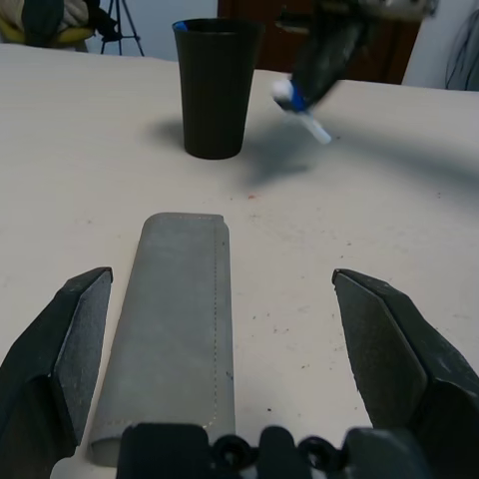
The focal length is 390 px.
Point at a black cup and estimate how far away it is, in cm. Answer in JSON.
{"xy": [218, 49], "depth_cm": 31.6}
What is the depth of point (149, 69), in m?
0.661
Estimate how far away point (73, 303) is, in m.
0.093
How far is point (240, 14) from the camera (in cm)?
179.2
